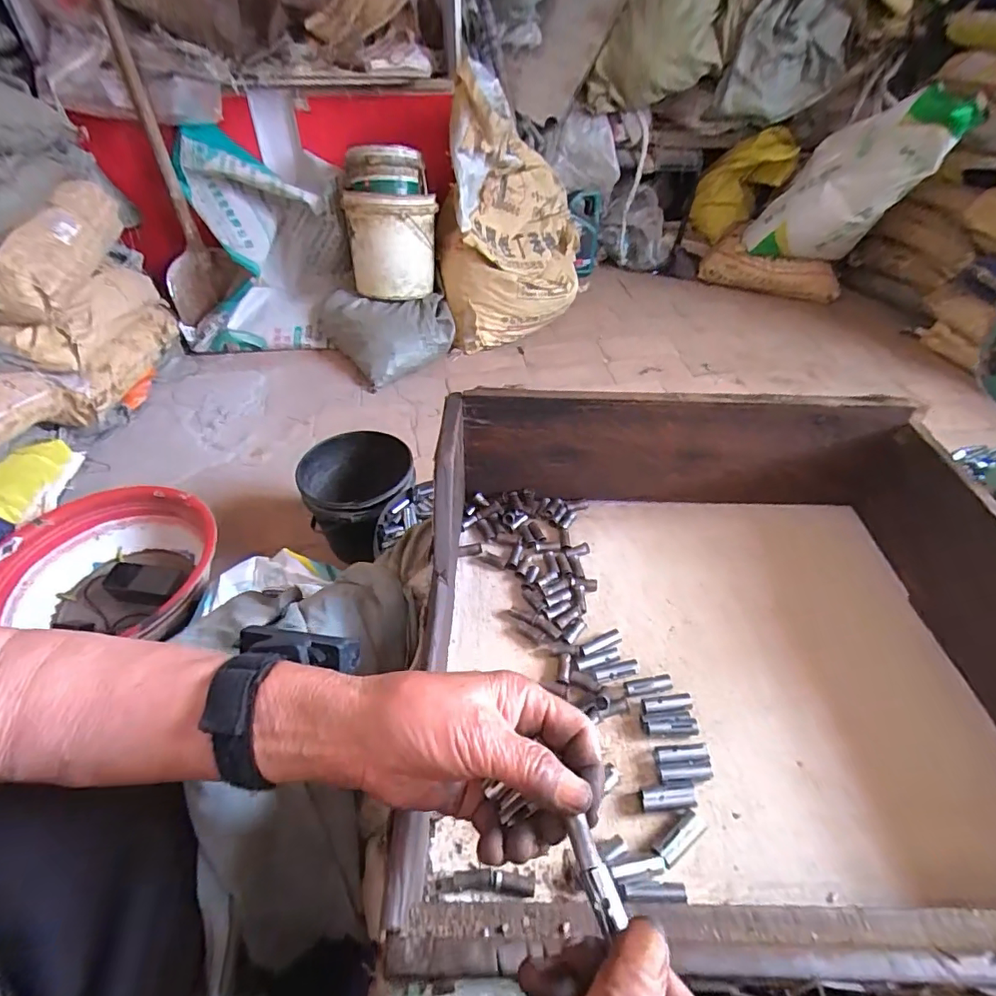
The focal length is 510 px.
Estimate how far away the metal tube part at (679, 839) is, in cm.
32.5
